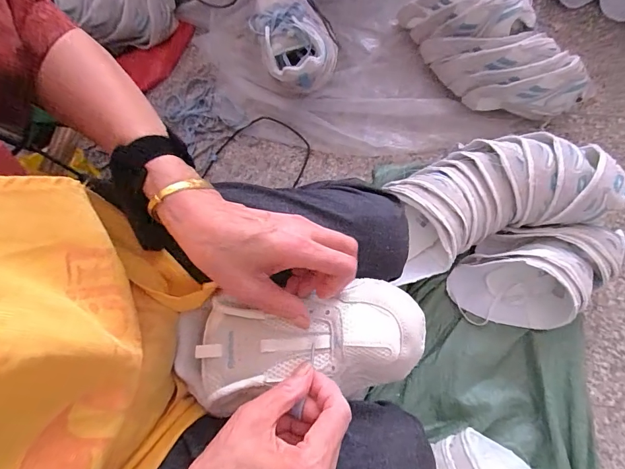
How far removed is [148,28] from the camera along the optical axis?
0.844 metres

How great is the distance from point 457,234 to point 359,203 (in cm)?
31.5

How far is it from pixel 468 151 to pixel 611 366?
48.9cm

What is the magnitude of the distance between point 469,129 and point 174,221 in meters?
0.727

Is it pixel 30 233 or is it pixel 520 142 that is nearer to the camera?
pixel 30 233

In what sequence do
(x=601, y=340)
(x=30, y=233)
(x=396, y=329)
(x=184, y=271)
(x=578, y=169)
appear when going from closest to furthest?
1. (x=30, y=233)
2. (x=396, y=329)
3. (x=184, y=271)
4. (x=578, y=169)
5. (x=601, y=340)

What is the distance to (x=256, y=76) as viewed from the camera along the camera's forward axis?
0.871 meters

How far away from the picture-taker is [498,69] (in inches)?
27.98

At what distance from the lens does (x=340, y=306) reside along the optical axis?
334mm

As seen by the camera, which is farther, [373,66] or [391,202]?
[373,66]

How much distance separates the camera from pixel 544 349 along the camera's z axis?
0.654m

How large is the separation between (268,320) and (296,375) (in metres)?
0.058

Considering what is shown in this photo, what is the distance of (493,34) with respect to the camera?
27.45 inches

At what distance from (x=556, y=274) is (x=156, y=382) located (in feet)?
1.963

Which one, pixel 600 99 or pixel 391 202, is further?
pixel 600 99

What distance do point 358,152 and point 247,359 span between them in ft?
1.955

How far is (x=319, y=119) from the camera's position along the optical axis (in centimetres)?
82.4

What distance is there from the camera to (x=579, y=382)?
63.4cm

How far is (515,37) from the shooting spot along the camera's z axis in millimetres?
685

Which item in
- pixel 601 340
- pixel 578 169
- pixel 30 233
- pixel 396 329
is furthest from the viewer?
pixel 601 340

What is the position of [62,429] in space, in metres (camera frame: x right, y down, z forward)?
(-0.142, 0.112, 0.232)

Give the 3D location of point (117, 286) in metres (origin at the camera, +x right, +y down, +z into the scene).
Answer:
(-0.143, 0.038, 0.293)

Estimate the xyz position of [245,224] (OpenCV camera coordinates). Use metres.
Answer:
(-0.049, -0.008, 0.287)
